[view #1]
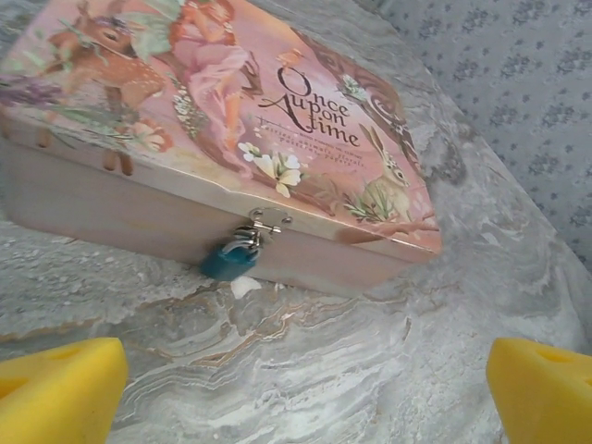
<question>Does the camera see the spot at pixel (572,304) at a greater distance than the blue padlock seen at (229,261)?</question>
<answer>yes</answer>
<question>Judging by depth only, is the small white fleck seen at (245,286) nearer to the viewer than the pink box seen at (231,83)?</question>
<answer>no</answer>
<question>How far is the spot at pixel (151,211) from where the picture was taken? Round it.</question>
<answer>18 cm</answer>
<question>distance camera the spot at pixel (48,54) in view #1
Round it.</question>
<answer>15 cm</answer>
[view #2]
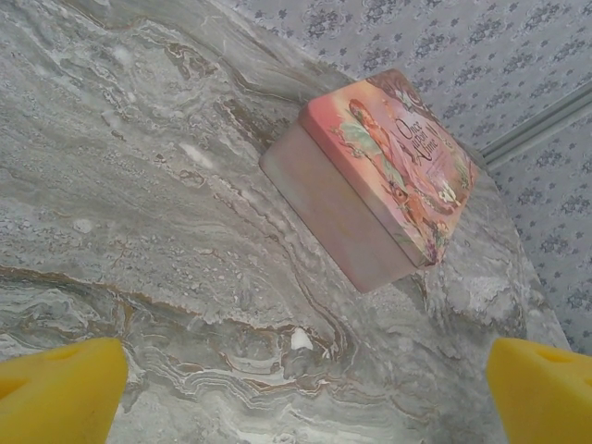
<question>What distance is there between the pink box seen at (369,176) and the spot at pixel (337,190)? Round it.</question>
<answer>3 cm</answer>
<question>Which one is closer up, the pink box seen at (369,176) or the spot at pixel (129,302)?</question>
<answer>the spot at pixel (129,302)</answer>
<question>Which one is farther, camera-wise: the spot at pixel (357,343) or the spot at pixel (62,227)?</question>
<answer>the spot at pixel (357,343)</answer>
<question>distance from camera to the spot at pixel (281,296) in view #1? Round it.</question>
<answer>26 cm</answer>
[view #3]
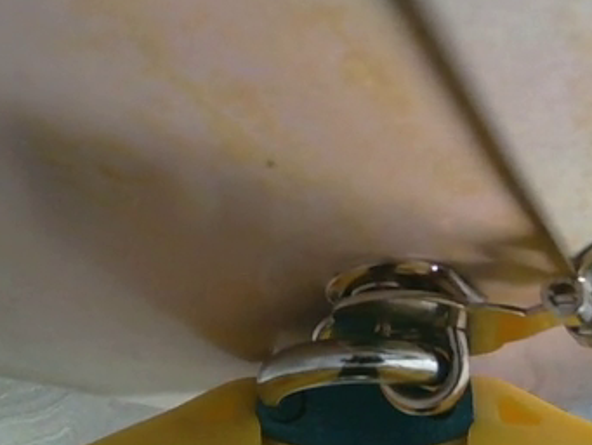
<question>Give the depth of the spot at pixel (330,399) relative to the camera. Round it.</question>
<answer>8 cm</answer>
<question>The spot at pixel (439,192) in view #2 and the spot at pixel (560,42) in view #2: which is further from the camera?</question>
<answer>the spot at pixel (560,42) in view #2</answer>
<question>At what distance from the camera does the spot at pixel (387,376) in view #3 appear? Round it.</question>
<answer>7 cm</answer>
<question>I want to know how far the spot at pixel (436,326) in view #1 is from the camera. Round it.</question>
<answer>33 cm</answer>
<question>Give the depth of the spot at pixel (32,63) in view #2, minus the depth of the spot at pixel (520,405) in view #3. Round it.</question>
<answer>18 cm</answer>
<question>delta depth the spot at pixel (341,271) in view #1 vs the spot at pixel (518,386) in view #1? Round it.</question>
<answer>17 cm</answer>
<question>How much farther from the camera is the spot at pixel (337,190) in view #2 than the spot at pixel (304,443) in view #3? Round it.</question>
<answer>24 cm</answer>
